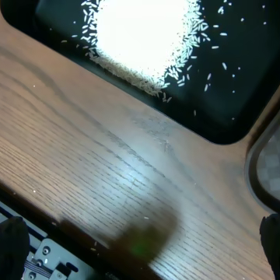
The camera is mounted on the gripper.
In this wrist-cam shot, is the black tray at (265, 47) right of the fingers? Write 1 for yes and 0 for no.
1

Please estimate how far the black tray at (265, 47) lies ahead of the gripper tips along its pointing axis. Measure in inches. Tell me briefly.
The approach depth from the fingertips to the black tray at (265, 47) is about 7.2 in.

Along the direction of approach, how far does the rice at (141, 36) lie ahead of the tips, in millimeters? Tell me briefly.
To be level with the rice at (141, 36), the gripper must still advance 210 mm.

